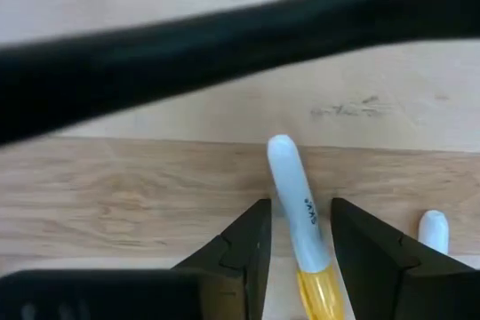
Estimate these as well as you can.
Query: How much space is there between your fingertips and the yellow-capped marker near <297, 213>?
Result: About 13 millimetres.
